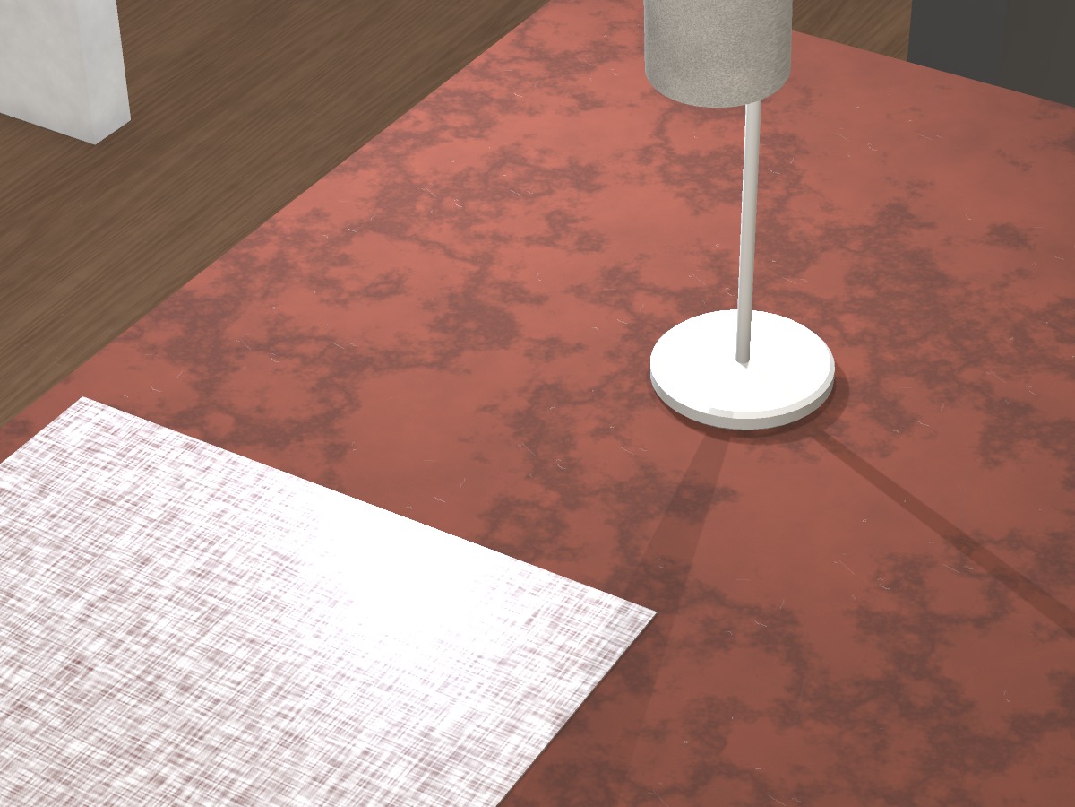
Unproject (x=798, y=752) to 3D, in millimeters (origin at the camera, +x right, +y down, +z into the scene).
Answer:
(135, 180, 1320)

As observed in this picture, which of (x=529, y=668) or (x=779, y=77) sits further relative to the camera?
(x=529, y=668)

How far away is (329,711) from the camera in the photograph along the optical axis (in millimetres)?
1347

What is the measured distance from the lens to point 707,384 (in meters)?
1.55

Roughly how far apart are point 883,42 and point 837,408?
1845 millimetres

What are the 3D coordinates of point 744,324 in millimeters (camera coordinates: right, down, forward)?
(126, -48, 1554)

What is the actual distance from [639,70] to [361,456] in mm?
497

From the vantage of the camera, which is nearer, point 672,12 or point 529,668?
point 672,12

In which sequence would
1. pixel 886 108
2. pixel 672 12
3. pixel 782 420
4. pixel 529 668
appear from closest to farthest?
pixel 672 12 → pixel 529 668 → pixel 782 420 → pixel 886 108

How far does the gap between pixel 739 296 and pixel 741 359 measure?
45 millimetres

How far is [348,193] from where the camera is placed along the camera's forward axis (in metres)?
1.76

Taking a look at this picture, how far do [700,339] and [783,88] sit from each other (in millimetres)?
345

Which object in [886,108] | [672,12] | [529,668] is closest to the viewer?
[672,12]

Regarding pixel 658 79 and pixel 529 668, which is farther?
pixel 529 668

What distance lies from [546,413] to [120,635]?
1.007 ft

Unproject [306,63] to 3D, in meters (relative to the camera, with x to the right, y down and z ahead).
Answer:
(-0.297, -0.438, 3.295)

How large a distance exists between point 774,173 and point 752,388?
27.3 cm

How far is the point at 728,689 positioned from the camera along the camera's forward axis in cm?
135.9

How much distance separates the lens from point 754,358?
1576 millimetres

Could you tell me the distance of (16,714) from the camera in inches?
53.09

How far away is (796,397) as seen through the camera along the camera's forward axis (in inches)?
60.72

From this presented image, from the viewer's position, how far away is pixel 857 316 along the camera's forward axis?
1635 mm

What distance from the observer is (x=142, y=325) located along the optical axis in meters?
1.64
